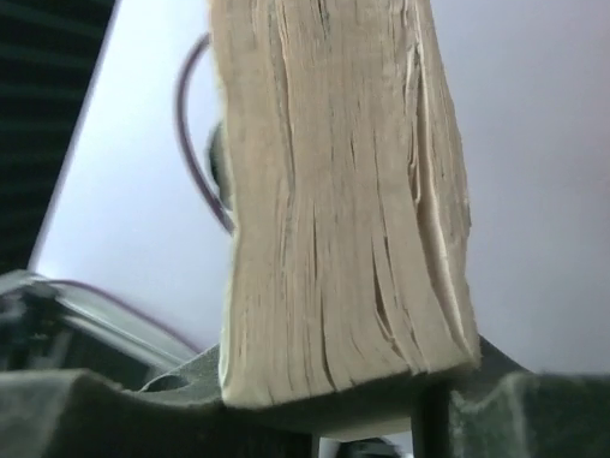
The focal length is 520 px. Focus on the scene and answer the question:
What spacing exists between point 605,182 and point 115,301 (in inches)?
28.97

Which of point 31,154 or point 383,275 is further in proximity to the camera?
point 31,154

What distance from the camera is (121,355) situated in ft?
2.735

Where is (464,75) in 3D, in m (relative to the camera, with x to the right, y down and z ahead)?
(0.201, -0.195, 0.634)

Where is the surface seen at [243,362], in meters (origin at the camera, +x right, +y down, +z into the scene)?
(-0.008, 0.017, 0.070)

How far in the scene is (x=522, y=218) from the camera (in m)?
0.651

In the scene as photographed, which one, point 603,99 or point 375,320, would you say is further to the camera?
point 603,99

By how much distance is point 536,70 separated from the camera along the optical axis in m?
0.606

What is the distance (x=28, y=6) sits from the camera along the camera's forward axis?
104.60 inches

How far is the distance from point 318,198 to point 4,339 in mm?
902

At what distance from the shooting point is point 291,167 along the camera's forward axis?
78 mm

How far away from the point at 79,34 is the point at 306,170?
3.288 meters

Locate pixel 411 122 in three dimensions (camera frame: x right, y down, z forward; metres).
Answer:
(0.016, -0.016, 0.077)

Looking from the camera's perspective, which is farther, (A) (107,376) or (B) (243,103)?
(A) (107,376)

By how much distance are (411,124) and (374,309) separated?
1.11 inches

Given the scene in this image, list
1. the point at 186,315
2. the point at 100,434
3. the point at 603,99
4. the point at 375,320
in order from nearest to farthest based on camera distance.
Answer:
the point at 100,434 < the point at 375,320 < the point at 603,99 < the point at 186,315

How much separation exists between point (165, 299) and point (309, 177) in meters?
0.798

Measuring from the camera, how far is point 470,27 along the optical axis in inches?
24.40

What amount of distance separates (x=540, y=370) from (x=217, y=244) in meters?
0.495

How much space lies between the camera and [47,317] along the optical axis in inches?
33.76

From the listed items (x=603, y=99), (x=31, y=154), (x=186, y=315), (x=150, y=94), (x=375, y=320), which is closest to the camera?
(x=375, y=320)

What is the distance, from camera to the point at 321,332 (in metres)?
0.070

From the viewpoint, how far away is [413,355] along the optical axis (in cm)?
6.8
